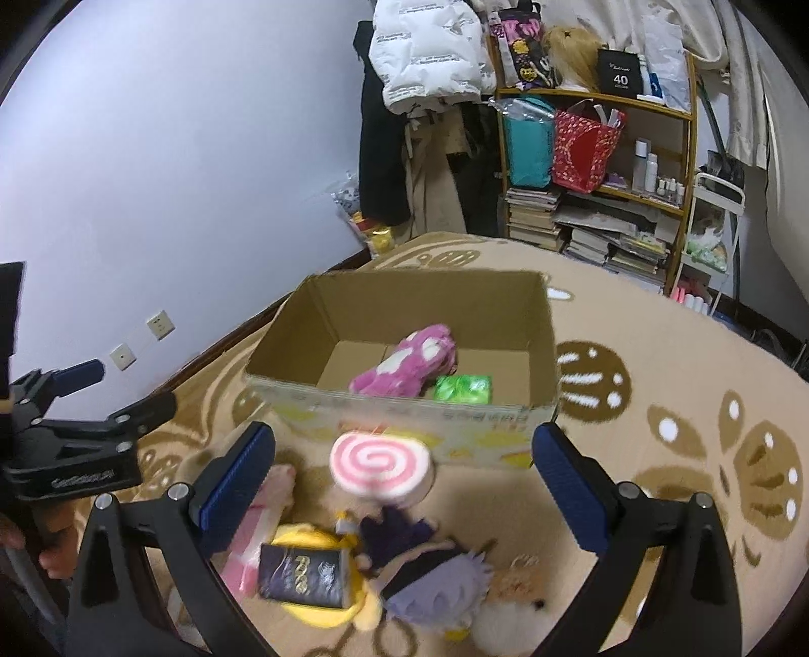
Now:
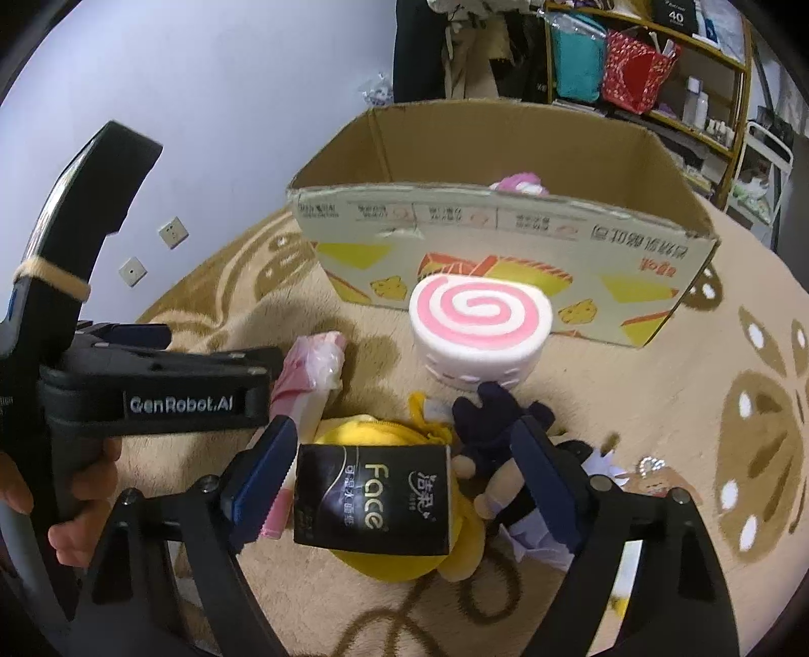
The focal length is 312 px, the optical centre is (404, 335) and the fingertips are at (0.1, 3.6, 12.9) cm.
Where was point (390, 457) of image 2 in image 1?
[309, 554]
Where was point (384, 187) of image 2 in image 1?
[302, 387]
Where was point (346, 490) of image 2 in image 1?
[286, 571]
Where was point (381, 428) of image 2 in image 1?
[313, 535]
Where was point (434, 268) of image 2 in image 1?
[347, 428]
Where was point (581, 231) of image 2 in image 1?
[434, 415]
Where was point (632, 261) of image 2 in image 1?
[484, 426]
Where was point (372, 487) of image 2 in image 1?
[300, 570]
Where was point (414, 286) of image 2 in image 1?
[335, 440]
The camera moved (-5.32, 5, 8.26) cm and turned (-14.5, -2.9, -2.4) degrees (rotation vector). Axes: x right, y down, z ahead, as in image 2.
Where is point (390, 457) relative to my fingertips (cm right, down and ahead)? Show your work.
Match in image 1: (309, 554)
Lens distortion: too large to triangulate
Depth: about 11.5 cm
Right of the camera: about -0.5 cm
Down from the camera: about 4.8 cm
From the fingertips = (right, down, depth) - fingertips = (-0.5, 4.8, 11.5) - (0.1, 3.6, 12.9) = (-0.6, 1.2, -1.4) cm
Would closing now pinch that exact spot? yes
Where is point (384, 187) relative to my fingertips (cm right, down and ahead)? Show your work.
Match in image 1: (302, 387)
Lens distortion: too large to triangulate
Depth: about 13.8 cm
Right of the camera: about -0.9 cm
Down from the camera: about -7.1 cm
From the fingertips = (right, down, depth) - fingertips = (-0.9, -7.1, 13.8) - (0.1, 3.6, 12.9) = (-1.0, -10.7, 0.9) cm
Would closing now pinch that exact spot? no
